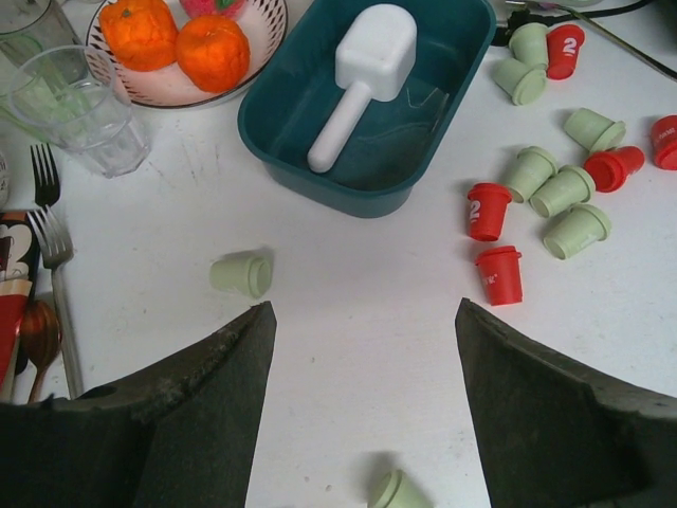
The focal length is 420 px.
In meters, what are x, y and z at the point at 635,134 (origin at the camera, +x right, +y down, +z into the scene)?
(0.278, -0.114, 0.385)

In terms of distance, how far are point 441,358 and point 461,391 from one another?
0.091ft

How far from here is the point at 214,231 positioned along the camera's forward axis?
371mm

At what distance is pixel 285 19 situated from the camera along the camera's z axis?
0.404m

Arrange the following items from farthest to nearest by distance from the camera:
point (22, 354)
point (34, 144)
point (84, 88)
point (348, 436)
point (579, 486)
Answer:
point (34, 144)
point (84, 88)
point (22, 354)
point (348, 436)
point (579, 486)

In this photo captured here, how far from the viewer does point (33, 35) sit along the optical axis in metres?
0.374

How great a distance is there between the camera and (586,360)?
31.5 cm

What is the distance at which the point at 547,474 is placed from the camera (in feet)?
0.263

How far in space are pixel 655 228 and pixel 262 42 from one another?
411 mm

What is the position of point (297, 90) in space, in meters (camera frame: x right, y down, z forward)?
(-0.040, -0.159, 0.399)

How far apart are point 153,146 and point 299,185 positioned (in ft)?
0.565

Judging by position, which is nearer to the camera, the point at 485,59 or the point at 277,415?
the point at 277,415

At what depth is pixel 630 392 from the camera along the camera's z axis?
7.1cm

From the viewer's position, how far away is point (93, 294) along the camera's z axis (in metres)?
0.356

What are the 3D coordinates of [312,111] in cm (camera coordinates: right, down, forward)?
(-2.7, -14.2, 40.9)

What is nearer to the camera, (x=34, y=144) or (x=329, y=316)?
(x=329, y=316)

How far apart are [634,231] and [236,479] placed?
37.9 cm

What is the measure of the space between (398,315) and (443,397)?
7.0 centimetres

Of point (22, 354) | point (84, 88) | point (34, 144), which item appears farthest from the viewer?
point (34, 144)

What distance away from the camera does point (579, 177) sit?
33.7 centimetres

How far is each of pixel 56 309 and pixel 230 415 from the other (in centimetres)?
32.1

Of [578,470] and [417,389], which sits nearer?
[578,470]

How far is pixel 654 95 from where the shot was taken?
1.312 feet
